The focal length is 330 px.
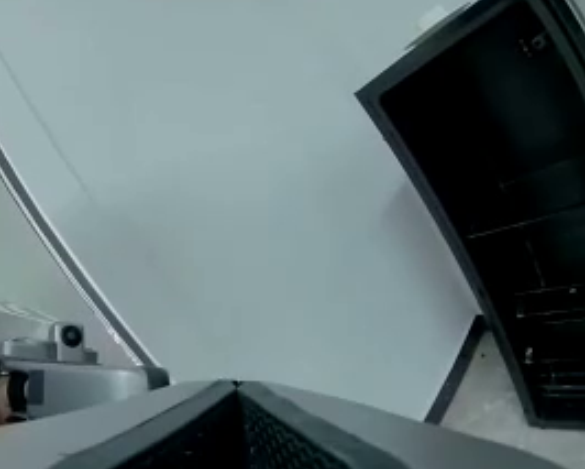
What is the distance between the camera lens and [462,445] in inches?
2.75

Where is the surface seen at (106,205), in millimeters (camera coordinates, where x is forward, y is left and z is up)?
(641, 397, 61)

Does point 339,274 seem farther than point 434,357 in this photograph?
No

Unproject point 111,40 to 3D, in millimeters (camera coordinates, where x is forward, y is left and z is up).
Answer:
(719, 468, 520)

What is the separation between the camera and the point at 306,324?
85.8 cm

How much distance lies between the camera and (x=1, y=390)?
0.144 meters

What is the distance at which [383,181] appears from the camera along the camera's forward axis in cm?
114.7

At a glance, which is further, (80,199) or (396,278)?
(396,278)

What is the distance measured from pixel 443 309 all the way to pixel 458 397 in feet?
1.055

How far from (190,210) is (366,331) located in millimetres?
609

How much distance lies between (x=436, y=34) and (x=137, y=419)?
63.8 centimetres

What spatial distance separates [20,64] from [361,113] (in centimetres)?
107.2

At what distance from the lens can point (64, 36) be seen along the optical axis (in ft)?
2.130

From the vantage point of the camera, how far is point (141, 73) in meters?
0.749

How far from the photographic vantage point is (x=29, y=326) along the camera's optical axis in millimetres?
188

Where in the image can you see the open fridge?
(522, 219)

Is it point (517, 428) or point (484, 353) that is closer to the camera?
point (517, 428)

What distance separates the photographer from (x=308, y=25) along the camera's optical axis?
1.088 meters
